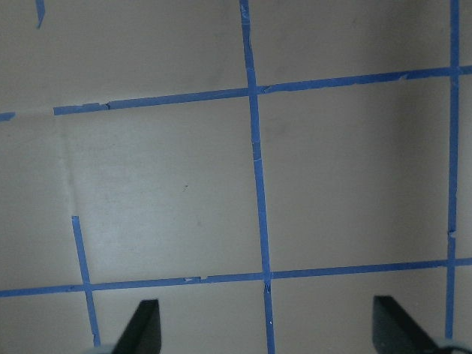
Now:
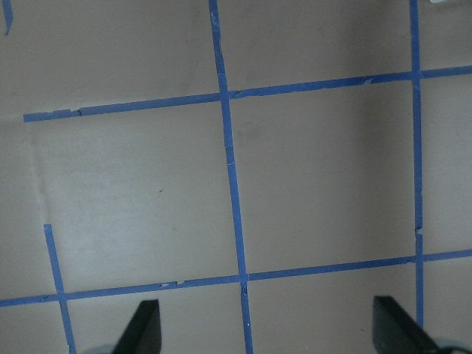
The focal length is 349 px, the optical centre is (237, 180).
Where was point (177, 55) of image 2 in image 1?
[206, 48]
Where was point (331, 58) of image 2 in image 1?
[364, 53]
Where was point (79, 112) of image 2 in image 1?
[108, 105]
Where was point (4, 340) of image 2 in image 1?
[32, 328]
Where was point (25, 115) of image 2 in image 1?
[55, 108]
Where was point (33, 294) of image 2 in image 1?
[60, 284]
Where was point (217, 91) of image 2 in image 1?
[246, 85]
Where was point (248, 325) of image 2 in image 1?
[271, 323]
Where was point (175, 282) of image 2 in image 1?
[199, 277]
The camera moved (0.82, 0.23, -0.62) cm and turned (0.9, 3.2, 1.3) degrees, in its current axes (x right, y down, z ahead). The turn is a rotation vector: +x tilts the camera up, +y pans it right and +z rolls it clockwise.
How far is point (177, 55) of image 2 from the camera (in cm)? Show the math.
Match in image 1: (206, 48)
Lens distortion: small
Corrected for the turn = (206, 48) rotated by (-0.9, -3.2, -1.3) degrees = (184, 54)
Disparity in x = 184 - 177 = 7 px, too small to triangulate
Depth by eye ≈ 42.1 cm
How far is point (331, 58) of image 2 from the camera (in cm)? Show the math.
Match in image 1: (364, 53)
Lens distortion: small
Corrected for the turn = (364, 53) rotated by (-0.9, -3.2, -1.3) degrees = (339, 59)
Disparity in x = 339 - 331 = 8 px, too small to triangulate
Depth by eye ≈ 42.4 cm
